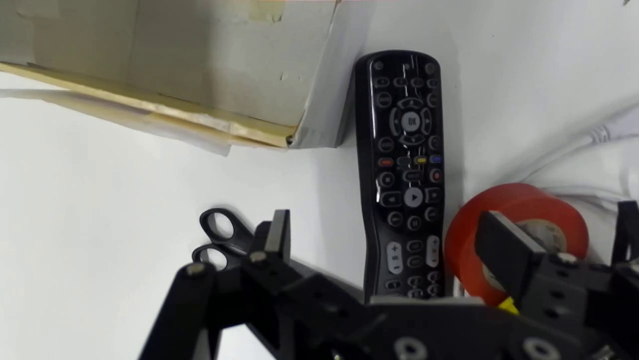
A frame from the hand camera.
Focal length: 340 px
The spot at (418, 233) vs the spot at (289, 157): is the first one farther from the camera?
No
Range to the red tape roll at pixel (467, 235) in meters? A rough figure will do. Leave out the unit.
0.17
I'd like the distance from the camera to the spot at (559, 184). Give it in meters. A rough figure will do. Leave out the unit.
0.19
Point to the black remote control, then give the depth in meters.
(410, 165), 0.18 metres
